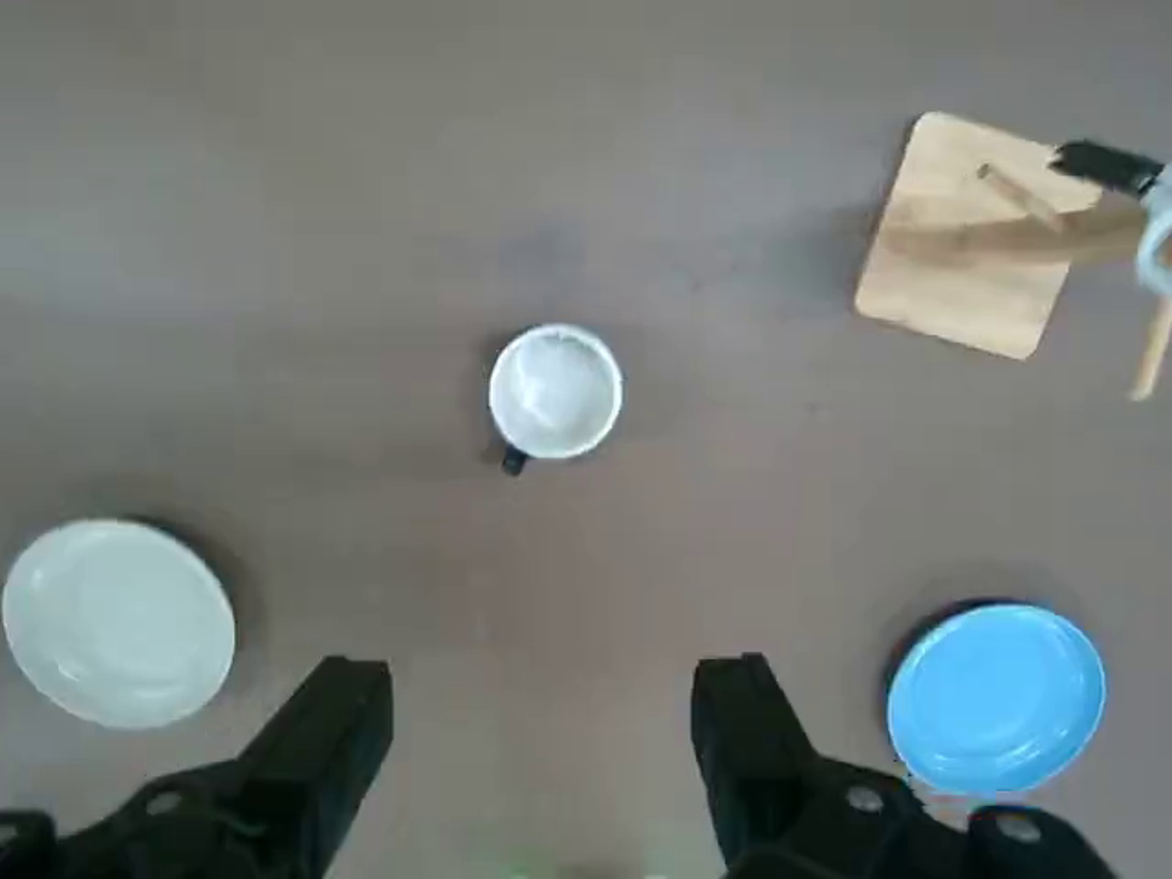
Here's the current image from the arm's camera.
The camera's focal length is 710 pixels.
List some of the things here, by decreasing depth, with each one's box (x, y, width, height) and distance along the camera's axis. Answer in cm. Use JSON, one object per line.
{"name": "blue plate", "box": [888, 604, 218, 191], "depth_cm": 65.5}
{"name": "white plate", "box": [2, 520, 232, 209], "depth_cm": 63.2}
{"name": "white mug", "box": [489, 324, 134, 150], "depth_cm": 56.4}
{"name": "wooden mug tree", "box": [855, 114, 317, 287], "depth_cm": 53.2}

